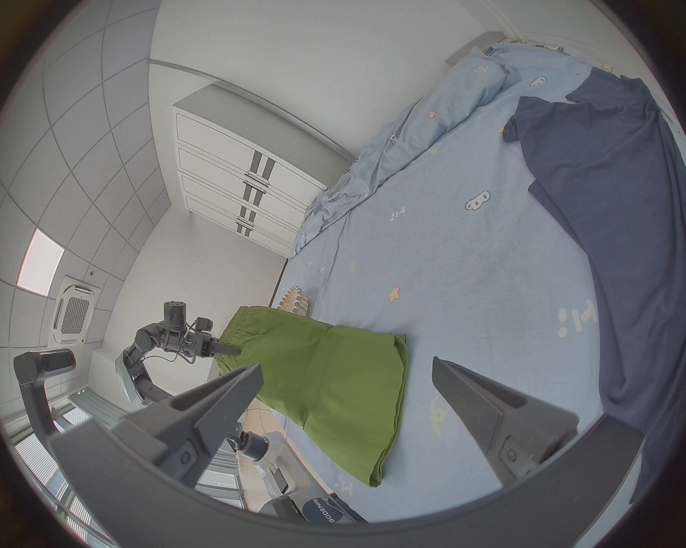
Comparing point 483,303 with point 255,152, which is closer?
point 483,303

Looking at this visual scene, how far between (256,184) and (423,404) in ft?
6.168

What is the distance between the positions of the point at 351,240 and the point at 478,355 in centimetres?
54.1

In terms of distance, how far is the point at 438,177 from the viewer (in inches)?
15.35

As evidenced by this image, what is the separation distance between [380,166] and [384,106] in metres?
1.039

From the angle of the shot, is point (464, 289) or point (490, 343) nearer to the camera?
point (490, 343)

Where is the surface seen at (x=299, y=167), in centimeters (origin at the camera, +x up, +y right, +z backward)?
(83.1, -33.0, -130.1)

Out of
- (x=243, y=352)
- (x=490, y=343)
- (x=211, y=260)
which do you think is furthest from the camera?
(x=211, y=260)

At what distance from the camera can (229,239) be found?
11.160 ft

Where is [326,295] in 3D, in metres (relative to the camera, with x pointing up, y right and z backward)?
(-0.071, -0.055, -0.639)

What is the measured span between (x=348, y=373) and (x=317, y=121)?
1842 mm

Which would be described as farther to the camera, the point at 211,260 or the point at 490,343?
the point at 211,260

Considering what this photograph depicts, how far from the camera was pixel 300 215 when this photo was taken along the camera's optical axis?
71.59 inches

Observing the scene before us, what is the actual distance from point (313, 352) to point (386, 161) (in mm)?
662

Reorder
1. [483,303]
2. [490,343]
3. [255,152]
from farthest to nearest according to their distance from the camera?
[255,152], [483,303], [490,343]

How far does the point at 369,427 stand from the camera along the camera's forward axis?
0.807ft

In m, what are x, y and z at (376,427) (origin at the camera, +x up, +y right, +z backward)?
(-0.241, 0.054, -0.240)

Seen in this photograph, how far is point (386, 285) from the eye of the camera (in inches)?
15.91

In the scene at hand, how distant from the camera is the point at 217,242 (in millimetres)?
3260

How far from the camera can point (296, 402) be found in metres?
0.344

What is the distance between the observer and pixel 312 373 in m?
0.386

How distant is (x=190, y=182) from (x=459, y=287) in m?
2.522

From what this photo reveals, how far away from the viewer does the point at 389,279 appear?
402 millimetres
